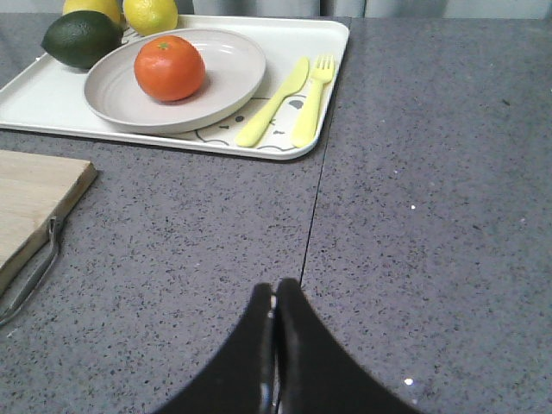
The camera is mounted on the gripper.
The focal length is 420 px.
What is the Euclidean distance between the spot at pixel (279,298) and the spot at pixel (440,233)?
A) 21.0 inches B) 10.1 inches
B)
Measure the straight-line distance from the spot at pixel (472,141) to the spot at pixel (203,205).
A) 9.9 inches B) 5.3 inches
A)
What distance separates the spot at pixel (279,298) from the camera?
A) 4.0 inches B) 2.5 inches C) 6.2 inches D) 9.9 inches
A)
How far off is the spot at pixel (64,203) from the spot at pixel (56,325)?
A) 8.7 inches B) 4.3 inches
B)
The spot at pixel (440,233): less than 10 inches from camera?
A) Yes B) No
B)
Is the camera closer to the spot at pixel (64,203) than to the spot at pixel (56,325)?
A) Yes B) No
B)
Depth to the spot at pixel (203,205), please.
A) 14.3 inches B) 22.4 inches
A)
